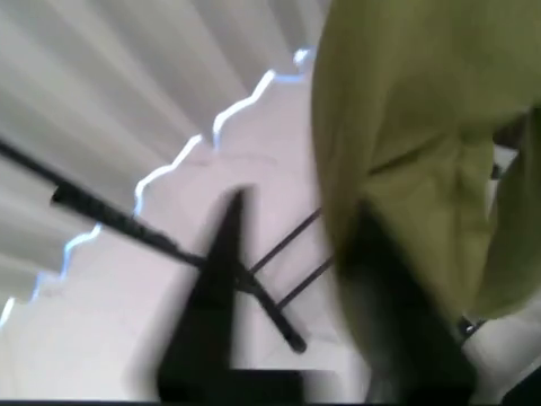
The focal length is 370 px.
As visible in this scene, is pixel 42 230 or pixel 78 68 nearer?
pixel 78 68

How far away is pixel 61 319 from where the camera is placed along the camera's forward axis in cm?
132.0

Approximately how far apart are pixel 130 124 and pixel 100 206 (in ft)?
2.540

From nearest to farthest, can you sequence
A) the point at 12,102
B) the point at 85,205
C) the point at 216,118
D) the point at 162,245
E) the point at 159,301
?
the point at 85,205, the point at 162,245, the point at 12,102, the point at 159,301, the point at 216,118

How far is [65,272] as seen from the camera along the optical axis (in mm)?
1405

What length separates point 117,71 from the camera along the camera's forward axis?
42.62 inches

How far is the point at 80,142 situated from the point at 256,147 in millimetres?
592

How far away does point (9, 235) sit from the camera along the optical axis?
123.4 cm

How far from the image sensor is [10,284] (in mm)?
1328

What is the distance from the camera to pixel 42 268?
4.426 feet

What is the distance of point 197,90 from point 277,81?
32.8 cm

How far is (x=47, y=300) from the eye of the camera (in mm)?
1378

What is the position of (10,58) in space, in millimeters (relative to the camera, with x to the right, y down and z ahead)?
(-668, -373, 911)

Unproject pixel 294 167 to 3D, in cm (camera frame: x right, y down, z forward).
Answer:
(8.1, -12.0, 124.1)

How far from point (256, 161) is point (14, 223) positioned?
871 millimetres

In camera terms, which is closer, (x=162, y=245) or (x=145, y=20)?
(x=162, y=245)

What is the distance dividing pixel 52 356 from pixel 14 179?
2.098 feet

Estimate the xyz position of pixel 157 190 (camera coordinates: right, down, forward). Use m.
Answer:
(-0.443, -0.051, 1.416)

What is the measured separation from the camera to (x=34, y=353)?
51.08 inches

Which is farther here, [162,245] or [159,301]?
[159,301]

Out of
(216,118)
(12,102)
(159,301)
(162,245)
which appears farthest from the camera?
(216,118)

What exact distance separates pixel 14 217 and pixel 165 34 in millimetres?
803

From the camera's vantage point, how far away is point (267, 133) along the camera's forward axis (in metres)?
1.342
